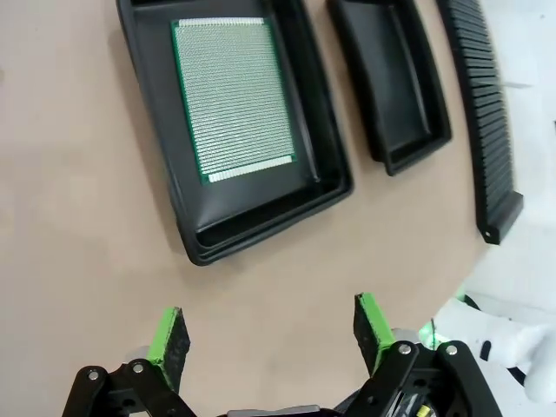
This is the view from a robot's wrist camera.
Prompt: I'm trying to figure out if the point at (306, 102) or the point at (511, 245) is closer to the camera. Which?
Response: the point at (306, 102)

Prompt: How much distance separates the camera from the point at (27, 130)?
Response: 0.142 meters

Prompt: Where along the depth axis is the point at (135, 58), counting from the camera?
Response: 0.145 meters

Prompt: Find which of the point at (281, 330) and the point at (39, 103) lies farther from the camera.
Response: the point at (281, 330)

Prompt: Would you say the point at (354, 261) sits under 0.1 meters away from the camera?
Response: no

